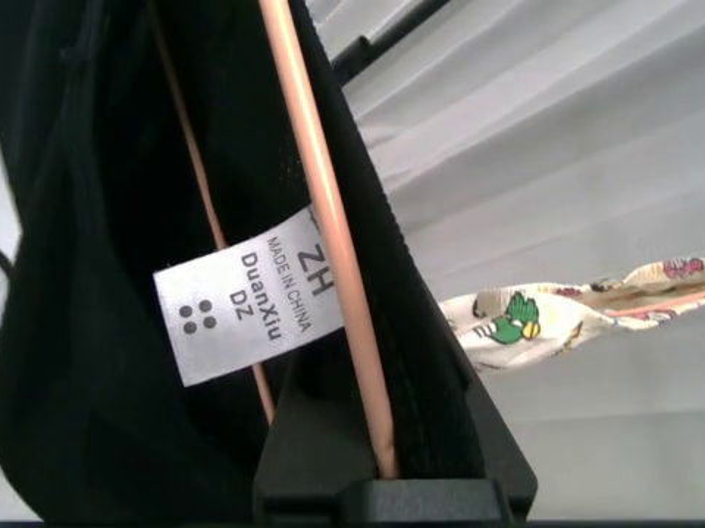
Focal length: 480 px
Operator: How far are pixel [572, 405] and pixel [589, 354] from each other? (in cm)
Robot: It's about 12.0 cm.
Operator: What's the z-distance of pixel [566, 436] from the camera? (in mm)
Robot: Depth: 1042 mm.
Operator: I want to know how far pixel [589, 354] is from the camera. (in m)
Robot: Estimated at 1.025 m.
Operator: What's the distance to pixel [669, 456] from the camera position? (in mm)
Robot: Maybe 902 mm.
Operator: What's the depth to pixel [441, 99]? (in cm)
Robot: The depth is 144.0 cm.
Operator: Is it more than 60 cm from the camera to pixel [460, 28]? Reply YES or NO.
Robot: YES
